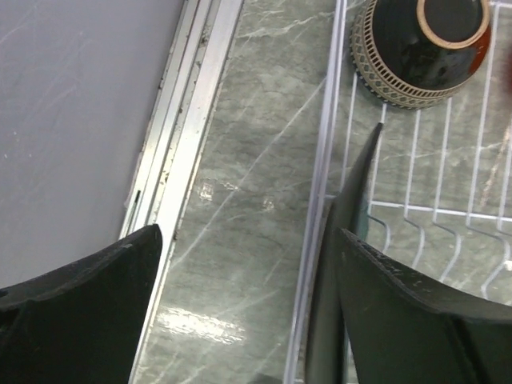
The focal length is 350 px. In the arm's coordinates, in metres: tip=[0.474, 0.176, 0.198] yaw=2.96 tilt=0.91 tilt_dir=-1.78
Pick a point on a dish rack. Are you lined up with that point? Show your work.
Dish rack: at (474, 212)
Spot straight below the gripper: (246, 217)
Error right in the picture: about 0.224 m
Error up in the picture: about 0.009 m
Picture right, in the arm's axes = (cos(yaw), sin(yaw)) = (cos(2.96), sin(2.96)) = (-0.984, 0.181)
Picture up, in the arm's axes = (-sin(yaw), cos(yaw)) = (-0.181, -0.984)
Move = error right * picture right + error up * picture up = 0.224 * (-0.984, 0.181) + 0.009 * (-0.181, -0.984) = (-0.222, 0.032) m
Target = tip + move = (0.474, 0.176) + (-0.222, 0.032) = (0.252, 0.208) m
Distance to move = sqrt((-0.222)^2 + 0.032^2) = 0.224 m
Lined up (within 0.02 m)? 0.224 >= 0.02, so no
